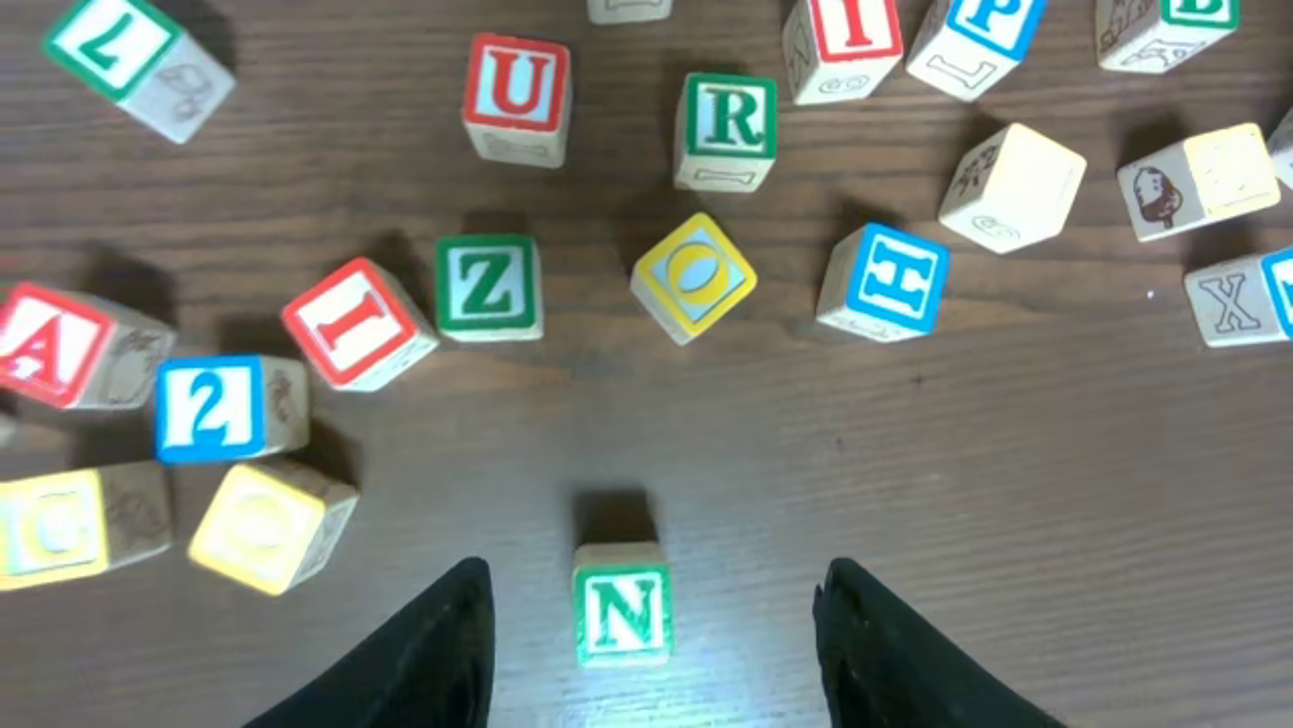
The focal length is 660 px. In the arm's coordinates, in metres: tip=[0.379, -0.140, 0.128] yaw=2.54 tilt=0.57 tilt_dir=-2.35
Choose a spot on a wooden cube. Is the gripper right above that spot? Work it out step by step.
Wooden cube: at (1201, 183)
Where the gripper would land: (604, 499)
Gap right in the image ≈ 0.203 m
Gap up in the image ≈ 0.112 m
Image right, in the arm's axes = (cos(yaw), sin(yaw)) = (cos(2.54), sin(2.54)) = (-0.824, 0.566)
Image up, in the arm's axes = (-sin(yaw), cos(yaw)) = (-0.566, -0.824)
Move = gap right × image right + gap up × image up = 0.203 × (-0.824, 0.566) + 0.112 × (-0.566, -0.824) = (-0.231, 0.023) m
Goal = tip + move = (0.379, -0.140) + (-0.231, 0.023) = (0.148, -0.117) m
Distance to move = √((-0.231)² + 0.023²) = 0.232 m
Lined up (within 0.02 m)? 0.232 ≥ 0.02, so no
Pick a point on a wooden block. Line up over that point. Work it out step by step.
Wooden block: at (693, 274)
Where the gripper would land: (604, 499)
Gap right in the image ≈ 0.026 m
Gap up in the image ≈ 0.074 m
Image right, in the arm's axes = (cos(yaw), sin(yaw)) = (cos(2.54), sin(2.54)) = (-0.824, 0.566)
Image up, in the arm's axes = (-sin(yaw), cos(yaw)) = (-0.566, -0.824)
Move = gap right × image right + gap up × image up = 0.026 × (-0.824, 0.566) + 0.074 × (-0.566, -0.824) = (-0.063, -0.046) m
Goal = tip + move = (0.379, -0.140) + (-0.063, -0.046) = (0.316, -0.186) m
Distance to move = √((-0.063)² + (-0.046)²) = 0.078 m
Lined up to begin with (within 0.02 m)? 0.078 ≥ 0.02, so no
